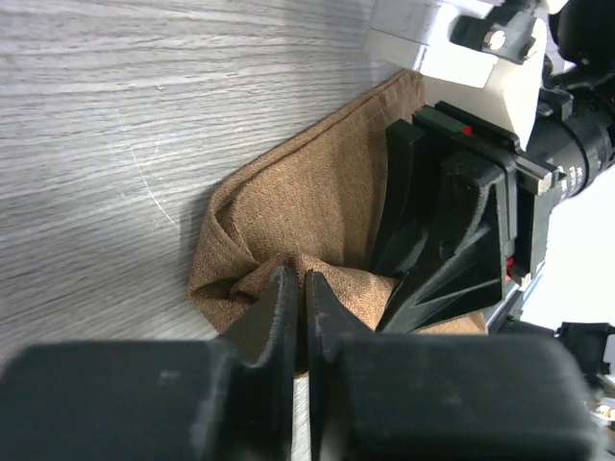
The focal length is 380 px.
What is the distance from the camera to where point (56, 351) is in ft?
0.11

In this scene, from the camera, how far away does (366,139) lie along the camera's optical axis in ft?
0.71

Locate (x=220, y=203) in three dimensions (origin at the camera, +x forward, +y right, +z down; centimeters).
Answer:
(15.0, -3.5, -1.2)

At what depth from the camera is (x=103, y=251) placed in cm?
12.1

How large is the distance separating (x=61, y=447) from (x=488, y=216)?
169mm

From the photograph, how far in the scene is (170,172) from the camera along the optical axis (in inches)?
5.26

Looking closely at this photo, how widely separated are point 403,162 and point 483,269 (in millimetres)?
69

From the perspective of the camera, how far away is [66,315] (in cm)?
11.6

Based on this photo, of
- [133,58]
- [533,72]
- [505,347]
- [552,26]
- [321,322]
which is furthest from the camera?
[552,26]

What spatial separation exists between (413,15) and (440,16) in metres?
0.01

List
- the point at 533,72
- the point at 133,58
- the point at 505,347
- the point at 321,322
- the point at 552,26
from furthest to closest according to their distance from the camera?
the point at 552,26 → the point at 533,72 → the point at 133,58 → the point at 321,322 → the point at 505,347

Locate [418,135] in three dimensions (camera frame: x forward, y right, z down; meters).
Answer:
(0.180, 0.053, -0.046)

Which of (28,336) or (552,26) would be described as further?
(552,26)

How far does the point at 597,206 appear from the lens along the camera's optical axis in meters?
0.66

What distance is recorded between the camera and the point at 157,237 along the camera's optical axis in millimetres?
134

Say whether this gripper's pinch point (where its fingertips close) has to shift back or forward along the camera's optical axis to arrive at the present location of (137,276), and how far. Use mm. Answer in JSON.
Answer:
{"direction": "back", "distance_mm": 18}

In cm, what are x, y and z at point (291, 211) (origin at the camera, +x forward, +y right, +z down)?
(18.1, -0.8, -1.0)

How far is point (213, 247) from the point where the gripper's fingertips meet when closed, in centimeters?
3.6

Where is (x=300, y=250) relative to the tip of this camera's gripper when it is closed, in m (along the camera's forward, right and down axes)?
(0.039, -0.001, -0.009)

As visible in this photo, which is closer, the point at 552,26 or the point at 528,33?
the point at 528,33

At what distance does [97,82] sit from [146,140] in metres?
0.02

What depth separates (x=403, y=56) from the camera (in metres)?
0.13

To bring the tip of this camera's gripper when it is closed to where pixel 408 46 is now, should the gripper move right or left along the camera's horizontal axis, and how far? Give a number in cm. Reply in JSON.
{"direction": "right", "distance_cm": 3.8}

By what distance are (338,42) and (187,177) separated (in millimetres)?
108

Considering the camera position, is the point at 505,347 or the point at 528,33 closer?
the point at 505,347

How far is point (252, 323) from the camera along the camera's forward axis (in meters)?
0.09

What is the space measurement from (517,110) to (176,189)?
0.14 m
